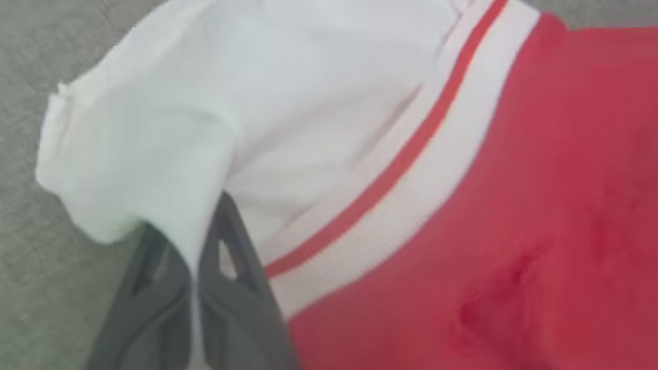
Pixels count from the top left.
Q1. I'm wondering how far the spot at pixel (342, 162) is from the spot at pixel (651, 170). Measure in mm.
A1. 88 mm

Q2. The spot at pixel (48, 95) is how far from the camera? Measure in mm.
A2. 147 mm

Q3. is the spot at pixel (335, 37) further away than 70 mm from cam
(Y/N)
A3. Y

